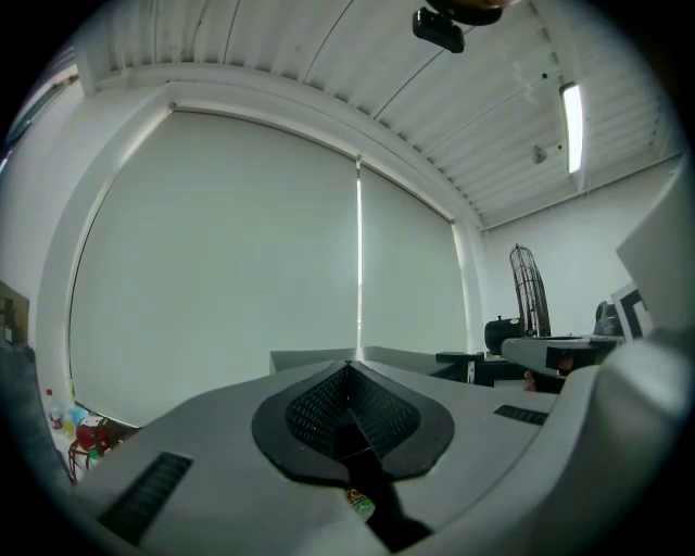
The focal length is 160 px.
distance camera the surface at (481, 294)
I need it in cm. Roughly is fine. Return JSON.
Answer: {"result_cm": 196}
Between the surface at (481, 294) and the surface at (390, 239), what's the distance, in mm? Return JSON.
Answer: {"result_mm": 1739}
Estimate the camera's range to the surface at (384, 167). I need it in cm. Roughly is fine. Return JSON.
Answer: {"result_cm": 152}
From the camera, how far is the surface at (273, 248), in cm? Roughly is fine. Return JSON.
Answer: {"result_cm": 88}
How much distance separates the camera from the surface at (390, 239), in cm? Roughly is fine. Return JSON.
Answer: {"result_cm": 140}
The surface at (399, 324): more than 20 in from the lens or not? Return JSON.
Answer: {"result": true}
